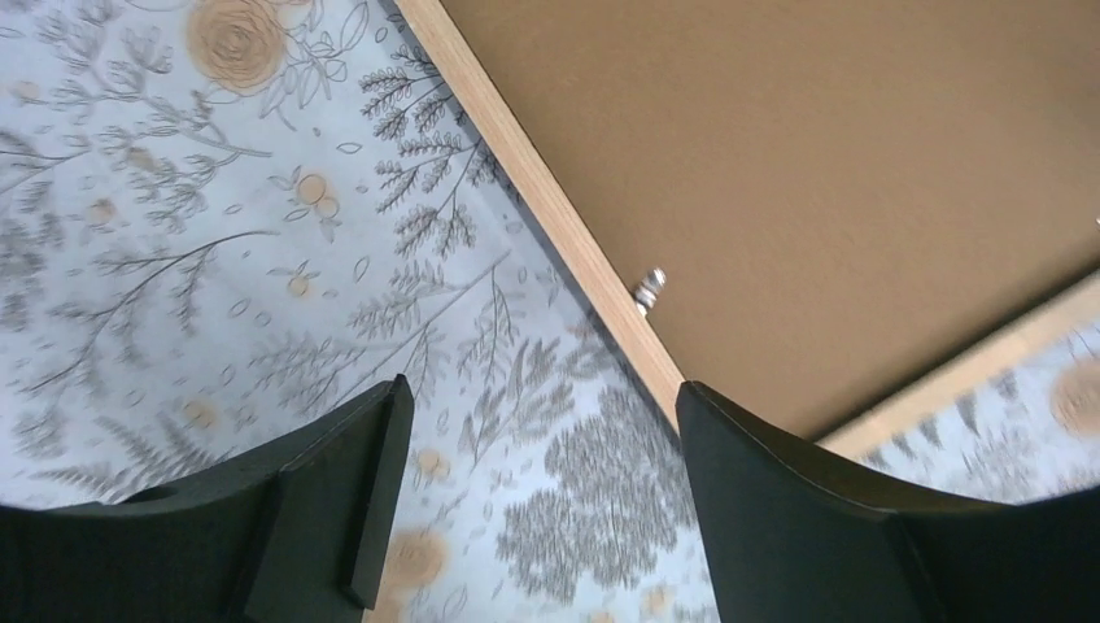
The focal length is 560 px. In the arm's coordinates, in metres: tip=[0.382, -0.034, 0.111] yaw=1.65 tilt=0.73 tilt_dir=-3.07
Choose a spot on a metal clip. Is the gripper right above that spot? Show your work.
Metal clip: pixel (651, 286)
Spot straight below the gripper: (546, 328)
Error right in the image ≈ 0.045 m
Error up in the image ≈ 0.021 m
Image right, in the arm's axes = (cos(yaw), sin(yaw)) = (cos(1.65), sin(1.65)) = (-0.079, 0.997)
Image up, in the arm's axes = (-sin(yaw), cos(yaw)) = (-0.997, -0.079)
Move = error right * image right + error up * image up = 0.045 * (-0.079, 0.997) + 0.021 * (-0.997, -0.079) = (-0.024, 0.043) m
Goal = tip + move = (0.382, -0.034) + (-0.024, 0.043) = (0.358, 0.009) m
Length of the move = sqrt((-0.024)^2 + 0.043^2) = 0.049 m
Lined up (within 0.02 m)? 0.049 >= 0.02, so no
